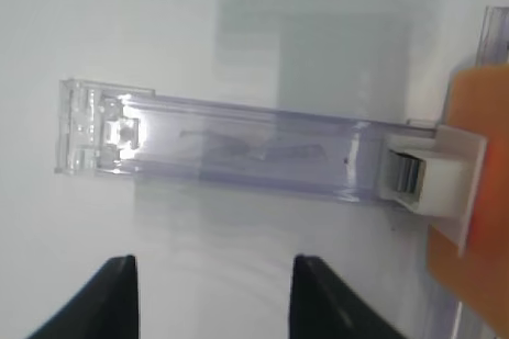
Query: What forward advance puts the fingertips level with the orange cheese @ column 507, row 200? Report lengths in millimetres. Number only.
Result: 40
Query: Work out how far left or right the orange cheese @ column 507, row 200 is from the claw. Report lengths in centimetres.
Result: right by 8.6
